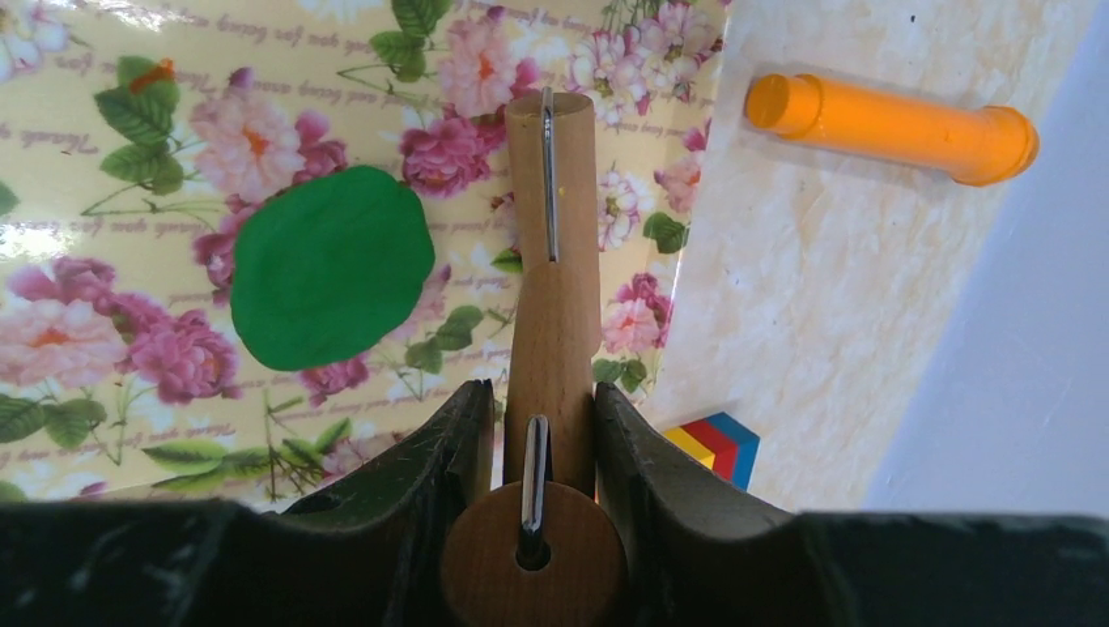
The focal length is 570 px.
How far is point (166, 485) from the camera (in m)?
0.204
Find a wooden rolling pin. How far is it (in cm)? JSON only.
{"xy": [556, 340], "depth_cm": 14.7}
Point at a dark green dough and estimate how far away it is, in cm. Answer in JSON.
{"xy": [332, 247], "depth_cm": 19.2}
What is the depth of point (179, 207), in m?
0.171
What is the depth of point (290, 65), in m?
0.171
